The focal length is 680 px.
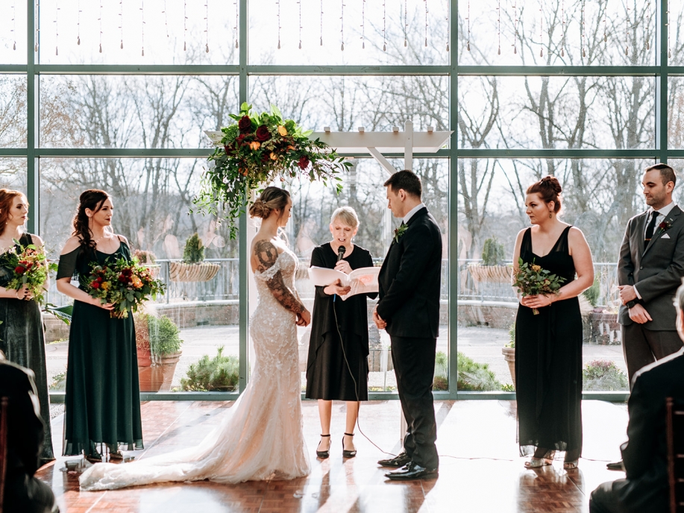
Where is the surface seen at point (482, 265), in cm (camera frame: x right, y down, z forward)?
(137, 9, 670)

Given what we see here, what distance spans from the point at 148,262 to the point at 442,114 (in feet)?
10.5

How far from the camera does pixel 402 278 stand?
13.6 feet

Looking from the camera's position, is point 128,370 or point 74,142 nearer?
point 128,370

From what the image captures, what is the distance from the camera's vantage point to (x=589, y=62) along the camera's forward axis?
6.72 metres

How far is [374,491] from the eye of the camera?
392 centimetres

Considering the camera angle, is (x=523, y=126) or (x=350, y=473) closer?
(x=350, y=473)

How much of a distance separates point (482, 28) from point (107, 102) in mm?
3740

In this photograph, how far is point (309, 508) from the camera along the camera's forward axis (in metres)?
3.61

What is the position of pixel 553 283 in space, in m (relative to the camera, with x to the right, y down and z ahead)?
(1.32, 0.17, 4.28)

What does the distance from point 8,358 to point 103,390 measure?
25.1 inches

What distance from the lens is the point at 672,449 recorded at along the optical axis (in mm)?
2038

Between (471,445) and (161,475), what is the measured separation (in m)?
2.22

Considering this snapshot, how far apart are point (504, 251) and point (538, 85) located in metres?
1.67

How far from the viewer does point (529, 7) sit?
6759mm

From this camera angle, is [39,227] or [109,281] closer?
[109,281]

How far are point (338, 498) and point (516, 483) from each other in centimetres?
110

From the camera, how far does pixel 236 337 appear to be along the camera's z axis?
6644 millimetres

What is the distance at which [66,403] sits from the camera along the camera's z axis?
4373 mm

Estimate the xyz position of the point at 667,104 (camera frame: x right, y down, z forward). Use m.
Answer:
(3.14, -1.47, 6.67)

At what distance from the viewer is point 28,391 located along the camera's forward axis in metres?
2.20
